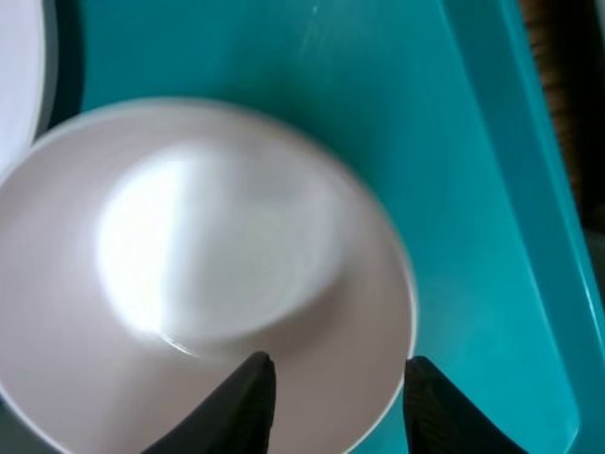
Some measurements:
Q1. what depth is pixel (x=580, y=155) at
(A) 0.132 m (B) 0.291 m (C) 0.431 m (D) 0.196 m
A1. A

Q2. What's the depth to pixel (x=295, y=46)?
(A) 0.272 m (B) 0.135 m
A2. B

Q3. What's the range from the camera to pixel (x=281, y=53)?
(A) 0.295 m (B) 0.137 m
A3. B

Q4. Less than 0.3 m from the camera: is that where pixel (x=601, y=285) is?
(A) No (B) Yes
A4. B

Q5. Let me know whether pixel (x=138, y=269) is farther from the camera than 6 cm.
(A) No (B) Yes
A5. B

